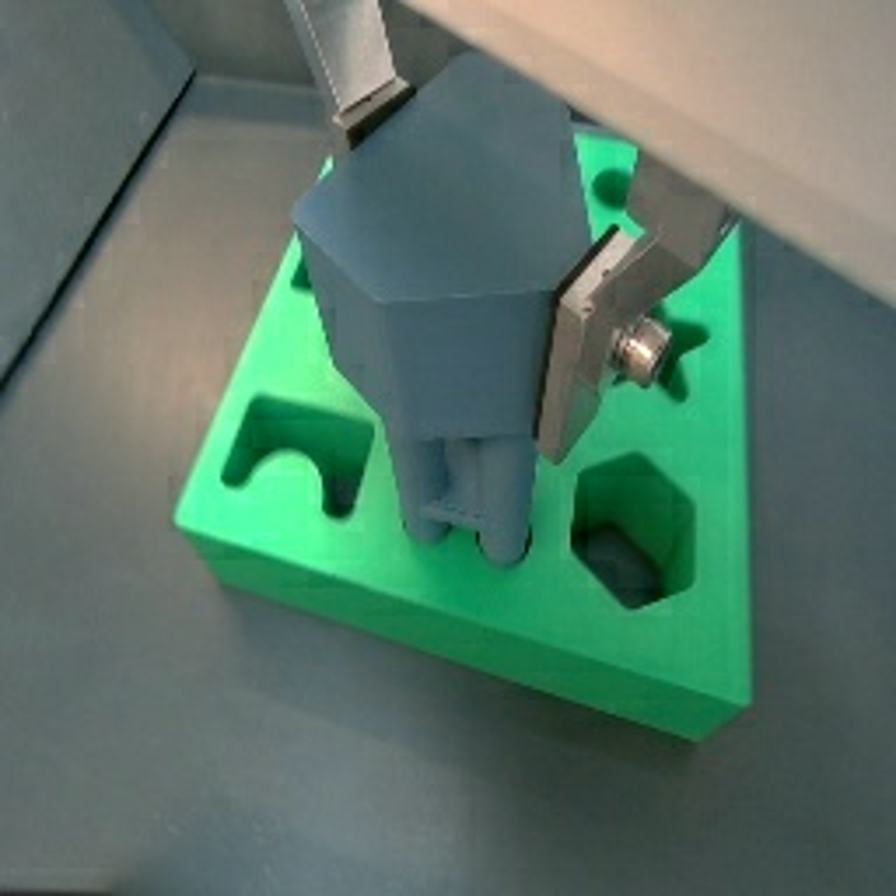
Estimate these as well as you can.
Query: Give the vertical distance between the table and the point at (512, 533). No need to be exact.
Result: 0.07 meters.
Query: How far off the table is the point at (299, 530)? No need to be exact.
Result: 0.05 meters.
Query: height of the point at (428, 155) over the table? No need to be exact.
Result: 0.16 meters.
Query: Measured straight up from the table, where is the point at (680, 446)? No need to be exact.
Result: 0.05 meters.
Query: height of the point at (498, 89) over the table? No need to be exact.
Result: 0.16 meters.
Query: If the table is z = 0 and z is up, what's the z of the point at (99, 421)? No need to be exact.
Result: 0.00 meters.
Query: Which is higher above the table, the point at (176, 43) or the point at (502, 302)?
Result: The point at (502, 302).
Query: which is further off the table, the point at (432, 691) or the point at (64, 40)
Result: The point at (64, 40).
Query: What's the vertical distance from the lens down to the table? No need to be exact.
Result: 0.25 meters.
